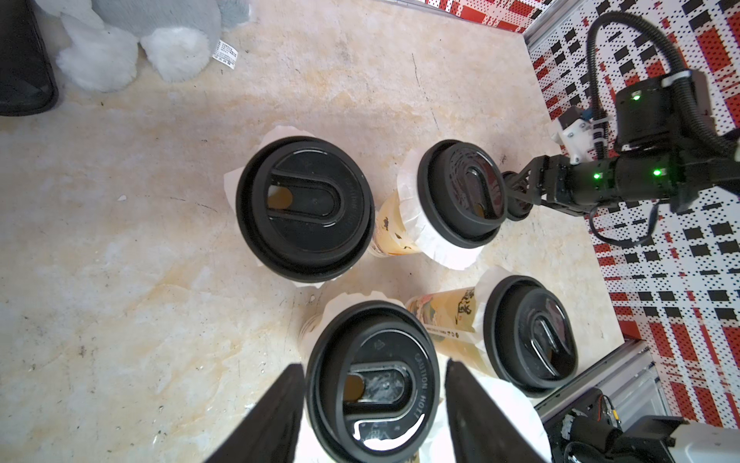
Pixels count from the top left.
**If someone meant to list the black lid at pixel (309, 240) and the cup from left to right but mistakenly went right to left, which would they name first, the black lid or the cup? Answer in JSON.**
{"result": "the cup"}

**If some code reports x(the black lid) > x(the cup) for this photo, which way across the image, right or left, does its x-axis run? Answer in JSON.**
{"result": "left"}

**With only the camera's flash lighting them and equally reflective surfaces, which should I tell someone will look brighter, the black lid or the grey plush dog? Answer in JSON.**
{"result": "the black lid"}

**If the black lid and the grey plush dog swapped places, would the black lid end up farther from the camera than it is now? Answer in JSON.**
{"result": "yes"}

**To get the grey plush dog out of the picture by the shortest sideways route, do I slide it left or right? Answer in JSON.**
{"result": "left"}

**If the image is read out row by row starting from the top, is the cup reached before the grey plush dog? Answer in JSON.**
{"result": "no"}

